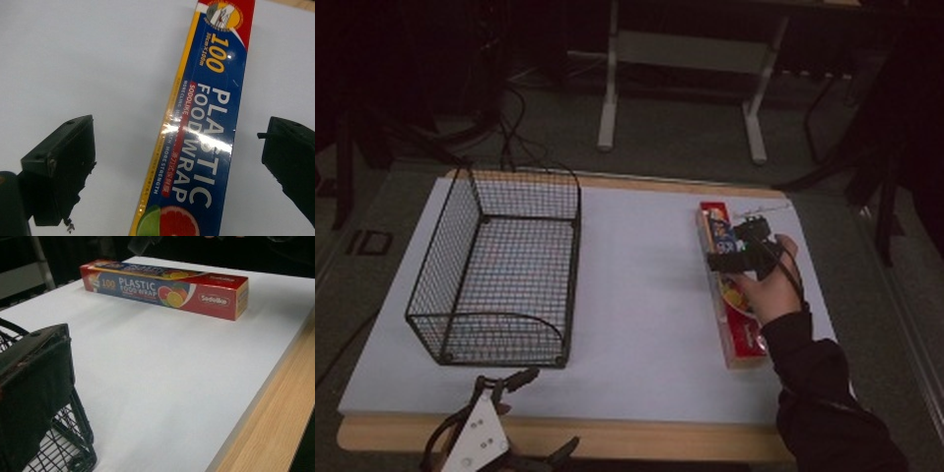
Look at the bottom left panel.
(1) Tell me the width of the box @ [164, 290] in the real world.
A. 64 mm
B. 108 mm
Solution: A
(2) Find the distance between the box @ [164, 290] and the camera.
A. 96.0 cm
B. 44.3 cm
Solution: B
